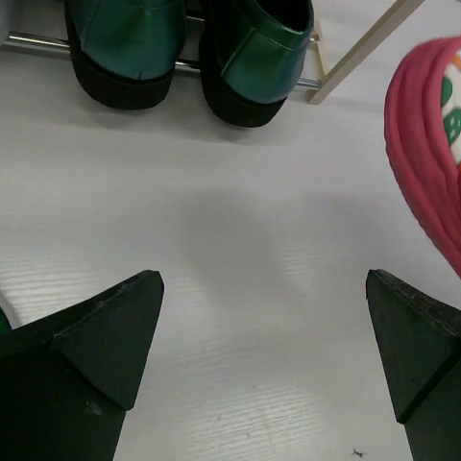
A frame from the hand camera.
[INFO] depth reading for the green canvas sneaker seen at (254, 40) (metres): 0.27
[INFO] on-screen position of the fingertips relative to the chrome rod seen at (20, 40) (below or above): below
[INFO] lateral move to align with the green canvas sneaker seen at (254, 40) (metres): left 0.01
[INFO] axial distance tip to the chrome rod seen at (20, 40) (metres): 0.22
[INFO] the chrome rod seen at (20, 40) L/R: left
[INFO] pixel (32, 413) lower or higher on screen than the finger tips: lower
